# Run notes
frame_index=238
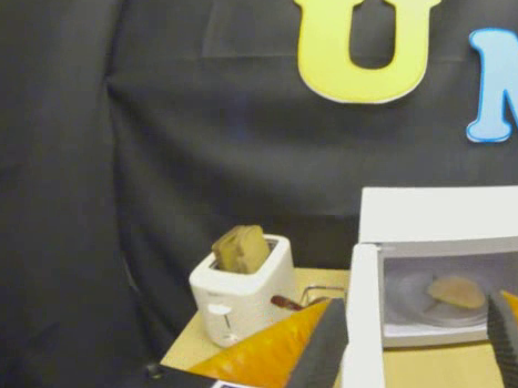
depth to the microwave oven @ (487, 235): 0.403 m
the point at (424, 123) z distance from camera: 0.708 m
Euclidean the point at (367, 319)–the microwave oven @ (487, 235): 0.240 m
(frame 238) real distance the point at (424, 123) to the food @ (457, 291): 0.423 m
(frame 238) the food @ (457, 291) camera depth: 0.542 m
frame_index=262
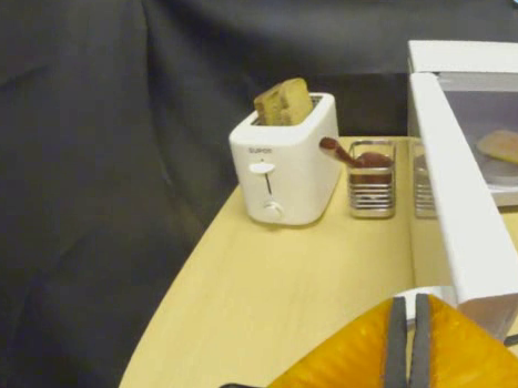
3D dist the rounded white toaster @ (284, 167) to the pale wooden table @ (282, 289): 0.191 m
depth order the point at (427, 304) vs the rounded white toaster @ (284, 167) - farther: the rounded white toaster @ (284, 167)
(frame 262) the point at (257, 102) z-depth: 0.525 m
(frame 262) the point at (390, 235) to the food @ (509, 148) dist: 0.268 m
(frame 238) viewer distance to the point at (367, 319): 0.302 m
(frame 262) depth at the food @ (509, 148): 0.475 m
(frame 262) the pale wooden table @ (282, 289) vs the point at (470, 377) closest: the point at (470, 377)
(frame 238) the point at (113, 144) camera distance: 0.858 m
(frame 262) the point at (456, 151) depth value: 0.193 m
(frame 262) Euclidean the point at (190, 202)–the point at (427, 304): 0.971 m
